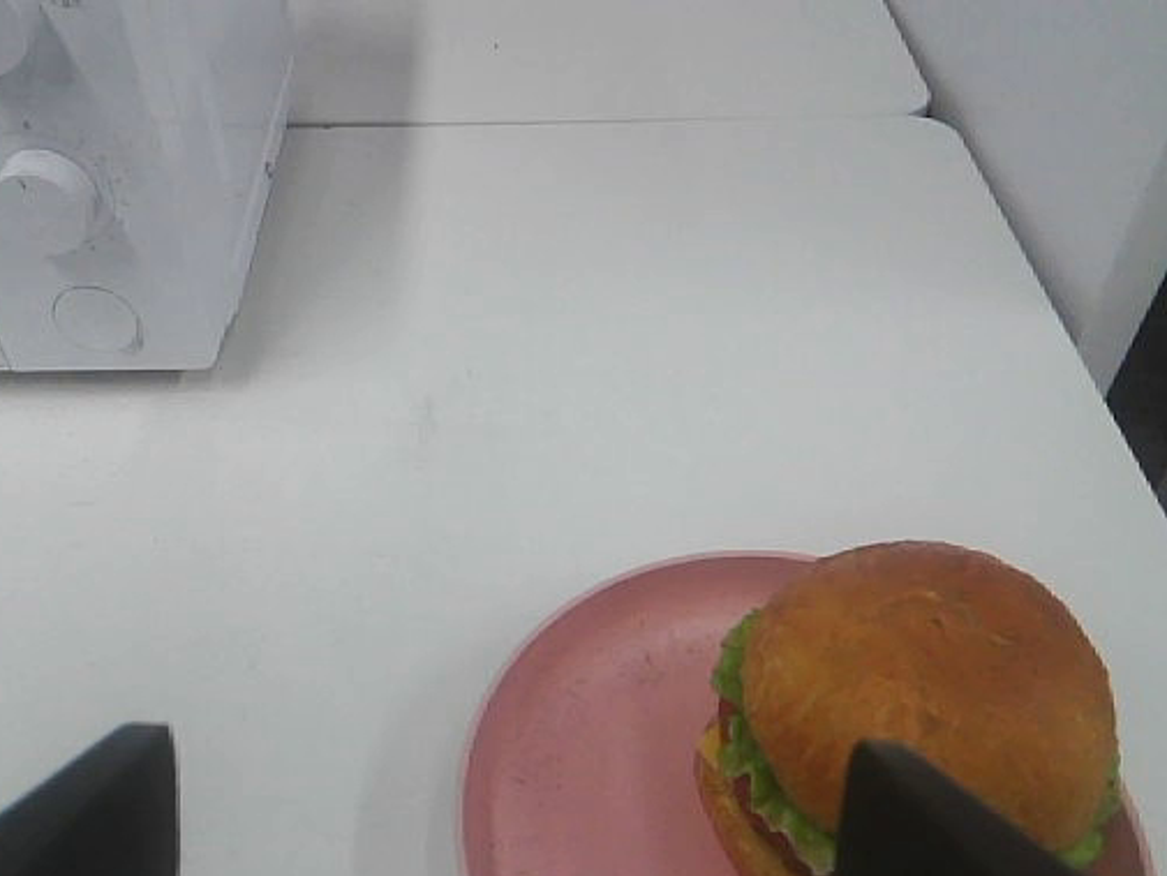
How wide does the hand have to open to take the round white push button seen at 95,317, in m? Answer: 0.037 m.
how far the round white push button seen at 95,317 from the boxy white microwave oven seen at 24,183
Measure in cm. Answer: 7.7 cm.
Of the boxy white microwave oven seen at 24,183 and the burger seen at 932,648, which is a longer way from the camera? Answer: The boxy white microwave oven.
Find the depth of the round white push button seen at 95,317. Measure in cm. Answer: 50.3 cm.
